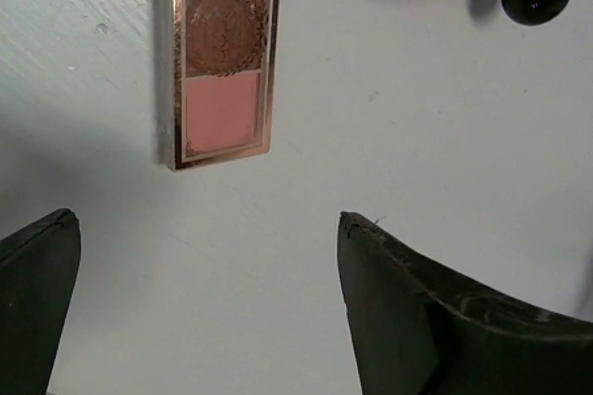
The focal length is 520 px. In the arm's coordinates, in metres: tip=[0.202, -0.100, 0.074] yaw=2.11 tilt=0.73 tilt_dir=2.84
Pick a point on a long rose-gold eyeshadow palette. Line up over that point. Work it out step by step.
Long rose-gold eyeshadow palette: at (223, 20)
Going straight down, the gripper lands at: (118, 150)
Error right in the image ≈ 0.041 m
Error up in the image ≈ 0.047 m
Image right, in the arm's axes = (cos(yaw), sin(yaw)) = (cos(2.11), sin(2.11)) = (-0.513, 0.858)
Image up, in the arm's axes = (-sin(yaw), cos(yaw)) = (-0.858, -0.513)
Move = error right × image right + error up × image up = 0.041 × (-0.513, 0.858) + 0.047 × (-0.858, -0.513) = (-0.061, 0.011) m
New position = tip + move = (0.202, -0.100) + (-0.061, 0.011) = (0.141, -0.089) m
Distance to move = √((-0.061)² + 0.011²) = 0.062 m
Lined up before the move (within 0.02 m)? 0.062 ≥ 0.02, so no
